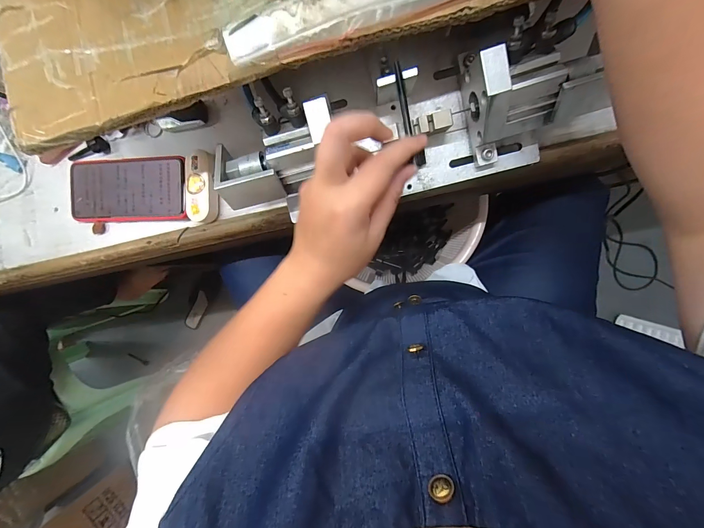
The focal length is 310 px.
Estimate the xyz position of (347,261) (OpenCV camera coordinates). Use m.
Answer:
(-0.004, -0.002, 0.245)

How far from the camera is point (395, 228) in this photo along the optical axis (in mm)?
609

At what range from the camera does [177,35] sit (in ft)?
0.833

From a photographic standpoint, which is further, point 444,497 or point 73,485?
point 73,485

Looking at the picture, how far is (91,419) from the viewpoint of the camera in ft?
2.705

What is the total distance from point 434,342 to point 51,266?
1.602 ft

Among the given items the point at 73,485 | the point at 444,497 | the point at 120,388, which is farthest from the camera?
the point at 73,485

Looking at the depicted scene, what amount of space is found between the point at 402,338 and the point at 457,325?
0.044 meters

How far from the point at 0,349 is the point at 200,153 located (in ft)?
1.972

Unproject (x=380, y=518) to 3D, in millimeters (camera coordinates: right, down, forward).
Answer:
(16, 139, 171)

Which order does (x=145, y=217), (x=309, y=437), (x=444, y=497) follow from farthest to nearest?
(x=145, y=217), (x=309, y=437), (x=444, y=497)

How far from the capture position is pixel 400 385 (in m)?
0.219

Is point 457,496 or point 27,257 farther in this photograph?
point 27,257

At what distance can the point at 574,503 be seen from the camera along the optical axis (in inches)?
5.76

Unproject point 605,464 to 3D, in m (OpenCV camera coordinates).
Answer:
(0.126, 0.100, 0.156)

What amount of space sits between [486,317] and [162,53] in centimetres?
33.5

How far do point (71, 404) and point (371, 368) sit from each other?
918 millimetres

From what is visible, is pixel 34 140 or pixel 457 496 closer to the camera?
pixel 457 496

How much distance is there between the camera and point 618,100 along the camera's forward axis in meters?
0.224

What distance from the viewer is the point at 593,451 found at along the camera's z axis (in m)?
0.162

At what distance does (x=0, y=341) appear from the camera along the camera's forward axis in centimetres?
58.5

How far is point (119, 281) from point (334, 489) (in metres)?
0.883

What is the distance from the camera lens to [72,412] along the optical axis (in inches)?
30.22
